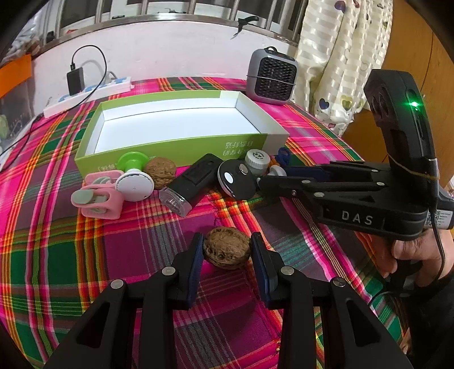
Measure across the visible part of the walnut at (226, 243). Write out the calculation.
Actual size: about 2.7 cm
Edge pixels: (225, 269), (228, 227)
Size in the image = sqrt((228 - 225)^2 + (269 - 227)^2) = 42 px
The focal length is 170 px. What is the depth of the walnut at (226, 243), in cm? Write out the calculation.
Distance from the camera = focal length * actual size / size in the image = 170 * 2.7 / 42 = 10.9 cm
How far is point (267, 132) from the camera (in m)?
0.239
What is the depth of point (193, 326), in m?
0.087
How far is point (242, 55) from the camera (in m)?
0.458
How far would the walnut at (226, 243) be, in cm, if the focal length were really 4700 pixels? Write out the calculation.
Distance from the camera = focal length * actual size / size in the image = 4700 * 2.7 / 42 = 302.1 cm
